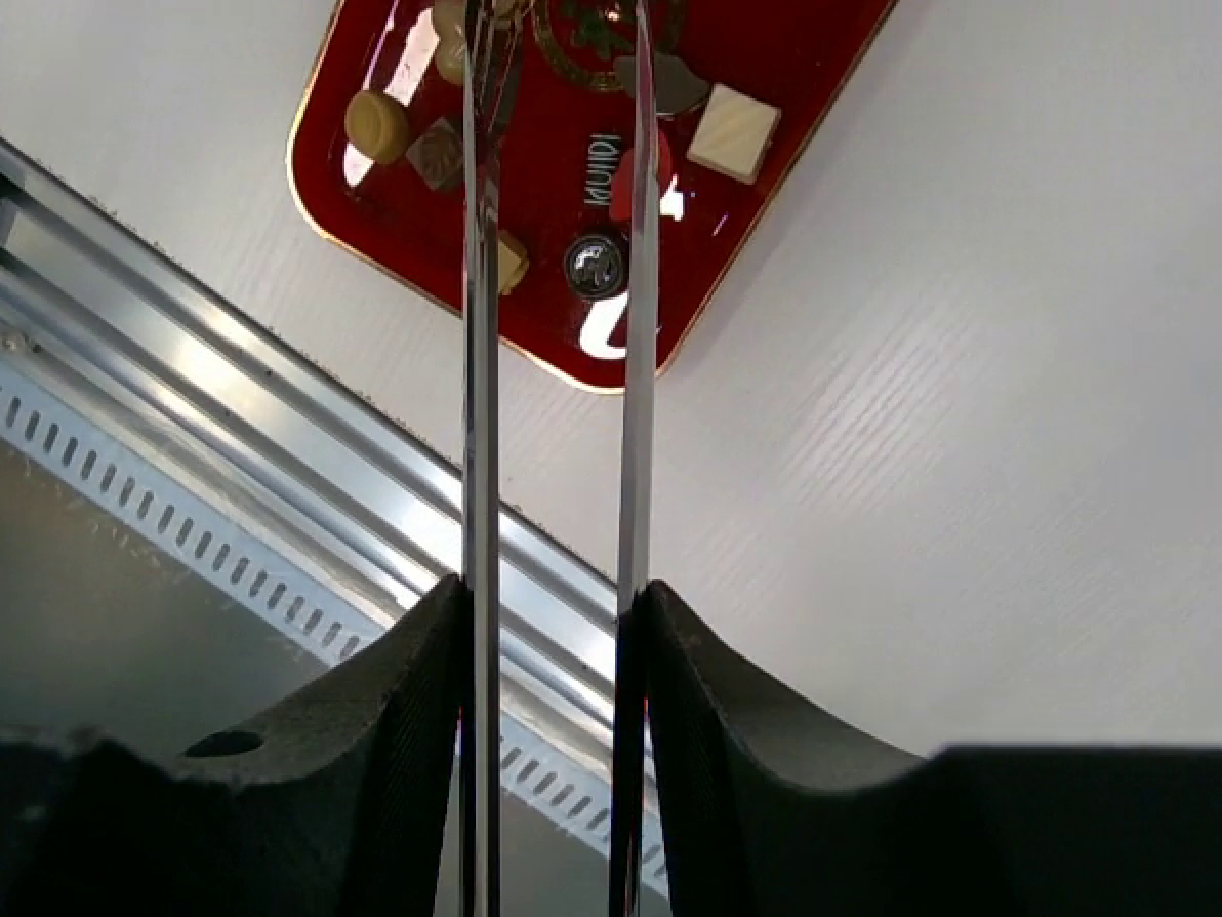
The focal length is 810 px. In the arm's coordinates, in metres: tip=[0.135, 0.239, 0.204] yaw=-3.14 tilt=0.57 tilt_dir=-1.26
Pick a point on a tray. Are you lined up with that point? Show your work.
Tray: at (812, 42)
Where the gripper would land: (652, 383)
Offset right in the image ≈ 0.050 m
Offset up in the image ≈ 0.122 m
Image right, in the arm's axes = (cos(yaw), sin(yaw)) = (cos(-3.14), sin(-3.14)) = (-1.000, -0.002)
Image up, in the arm's axes = (-sin(yaw), cos(yaw)) = (0.002, -1.000)
Move = offset right × image right + offset up × image up = 0.050 × (-1.000, -0.002) + 0.122 × (0.002, -1.000) = (-0.050, -0.122) m
New position = tip + move = (0.135, 0.239) + (-0.050, -0.122) = (0.085, 0.117) m
Distance to move = √((-0.050)² + (-0.122)²) = 0.132 m
Lined up (within 0.02 m)? 0.132 ≥ 0.02, so no
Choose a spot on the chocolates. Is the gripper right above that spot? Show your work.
Chocolates: at (735, 130)
Where the gripper would land: (652, 383)
Offset right in the image ≈ 0.026 m
Offset up in the image ≈ 0.093 m
Image right, in the arm's axes = (cos(yaw), sin(yaw)) = (cos(-3.14), sin(-3.14)) = (-1.000, -0.002)
Image up, in the arm's axes = (-sin(yaw), cos(yaw)) = (0.002, -1.000)
Move = offset right × image right + offset up × image up = 0.026 × (-1.000, -0.002) + 0.093 × (0.002, -1.000) = (-0.026, -0.093) m
New position = tip + move = (0.135, 0.239) + (-0.026, -0.093) = (0.109, 0.146) m
Distance to move = √((-0.026)² + (-0.093)²) = 0.097 m
Lined up (within 0.02 m)? 0.097 ≥ 0.02, so no
